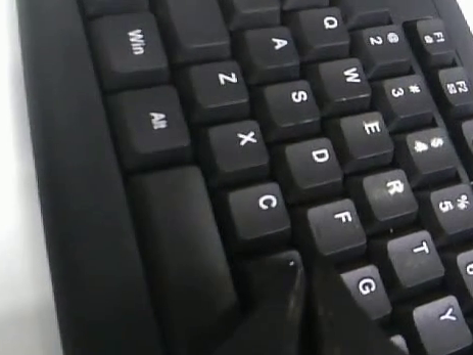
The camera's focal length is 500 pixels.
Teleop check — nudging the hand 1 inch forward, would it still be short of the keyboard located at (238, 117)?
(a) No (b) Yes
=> b
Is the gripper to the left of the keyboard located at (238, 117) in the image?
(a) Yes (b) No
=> b
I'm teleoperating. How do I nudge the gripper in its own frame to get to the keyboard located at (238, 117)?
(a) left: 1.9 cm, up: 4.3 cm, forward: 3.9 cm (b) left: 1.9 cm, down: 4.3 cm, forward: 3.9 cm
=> a
